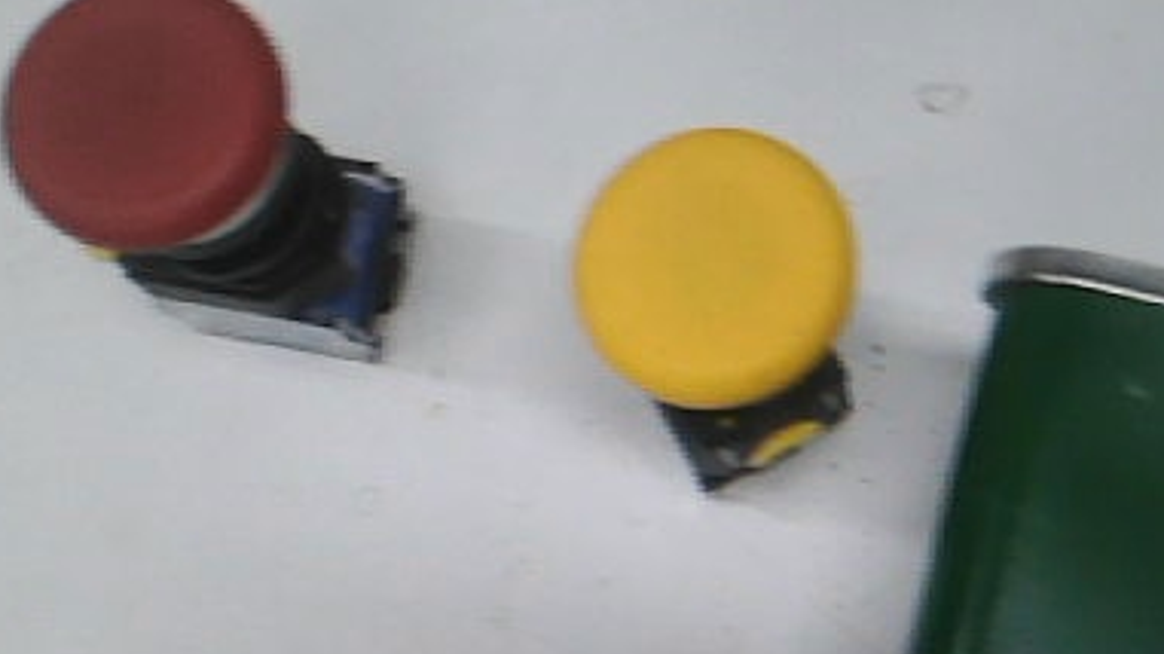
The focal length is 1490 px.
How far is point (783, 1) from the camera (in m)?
0.286
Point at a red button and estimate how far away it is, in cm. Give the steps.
Location: (148, 90)
Edges: (4, 113), (285, 113)
Apparent span = 285 - 4 = 281 px
Real span ≈ 3.7 cm
Distance from the camera = focal length * real span / apparent span = 1490 * 3.7 / 281 = 19.6 cm
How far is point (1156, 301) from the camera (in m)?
0.202
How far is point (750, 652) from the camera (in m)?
0.267
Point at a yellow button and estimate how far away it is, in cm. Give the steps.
Location: (716, 246)
Edges: (617, 367), (816, 168)
Apparent span = sqrt((816 - 617)^2 + (367 - 168)^2) = 281 px
Real span ≈ 3.8 cm
Distance from the camera = focal length * real span / apparent span = 1490 * 3.8 / 281 = 20.1 cm
